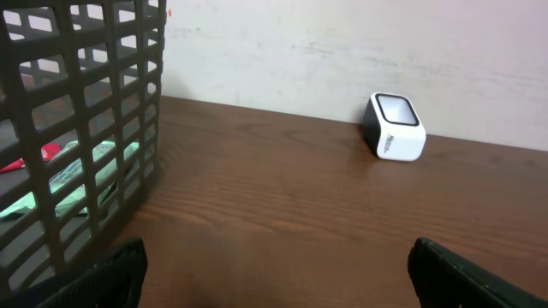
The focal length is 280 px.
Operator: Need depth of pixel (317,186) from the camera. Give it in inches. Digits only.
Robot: 16.1
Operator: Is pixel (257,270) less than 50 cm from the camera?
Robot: Yep.
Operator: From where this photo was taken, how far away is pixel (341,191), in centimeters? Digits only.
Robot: 40.5
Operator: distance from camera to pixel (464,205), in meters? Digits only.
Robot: 0.423
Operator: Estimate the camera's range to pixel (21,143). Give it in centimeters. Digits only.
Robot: 12.3
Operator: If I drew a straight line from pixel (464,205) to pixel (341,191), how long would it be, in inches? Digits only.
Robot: 7.8
